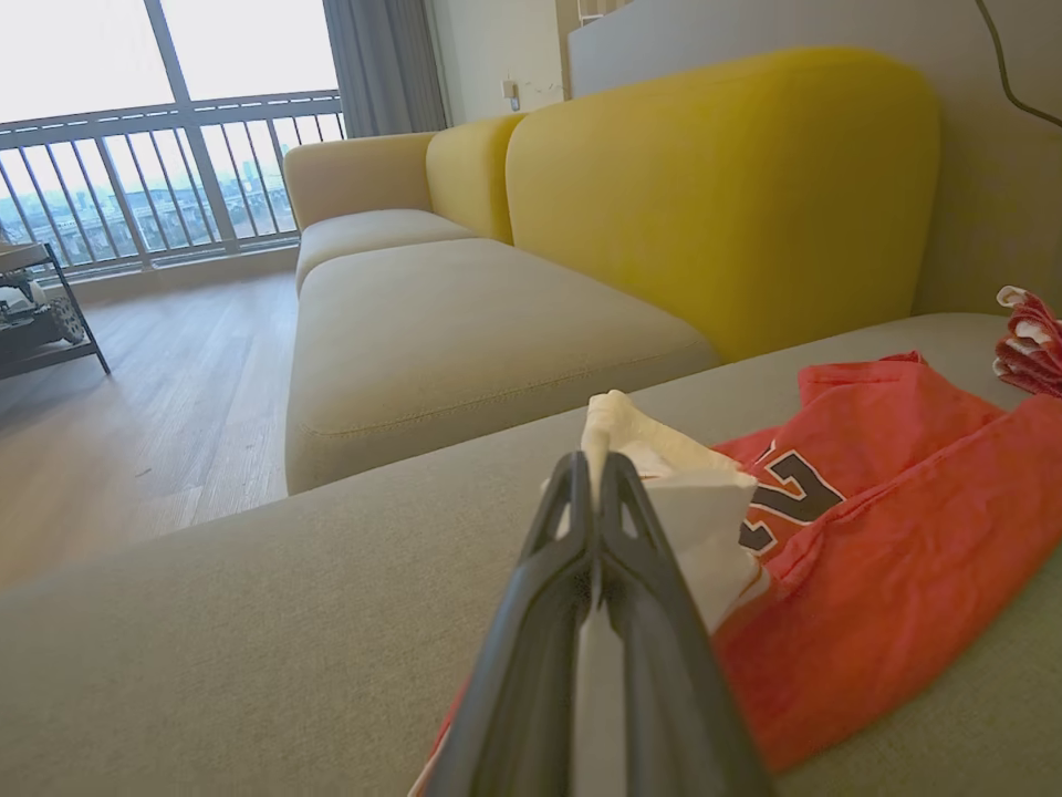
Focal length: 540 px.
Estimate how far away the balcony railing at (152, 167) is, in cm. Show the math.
Physical span ≈ 86.3 cm
Edge pixels: (146, 107), (164, 265)
Span in the image = sqrt((164 - 146)^2 + (265 - 107)^2) = 159 px
Distance from the camera = focal length * physical span / span in the image = 540 * 86.3 / 159 = 293.1 cm
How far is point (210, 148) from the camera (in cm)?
307.9
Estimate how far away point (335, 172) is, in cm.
246.0
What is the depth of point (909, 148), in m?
0.695
